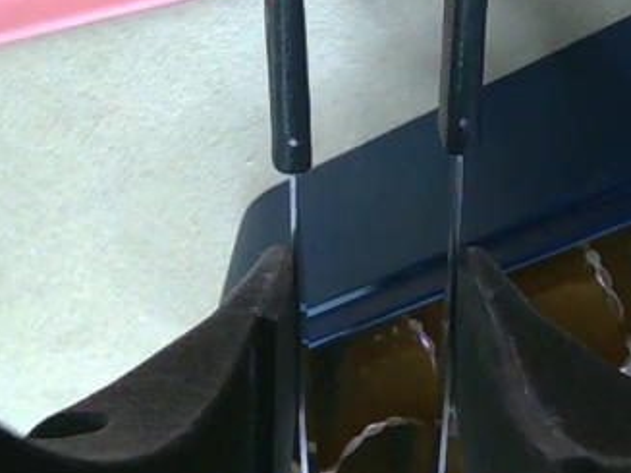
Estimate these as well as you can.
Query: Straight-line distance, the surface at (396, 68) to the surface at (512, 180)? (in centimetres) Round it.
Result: 5 cm.
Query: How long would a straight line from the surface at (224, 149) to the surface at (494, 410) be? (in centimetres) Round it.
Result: 14 cm.
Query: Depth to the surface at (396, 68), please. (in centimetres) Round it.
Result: 19 cm.
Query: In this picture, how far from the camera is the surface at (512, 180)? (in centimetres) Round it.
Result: 16 cm.
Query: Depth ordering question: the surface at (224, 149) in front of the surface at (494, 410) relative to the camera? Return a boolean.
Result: False
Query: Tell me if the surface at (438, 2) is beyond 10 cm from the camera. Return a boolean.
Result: True
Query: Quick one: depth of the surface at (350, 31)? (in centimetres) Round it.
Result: 19 cm.
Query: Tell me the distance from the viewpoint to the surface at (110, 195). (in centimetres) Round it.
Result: 23 cm.
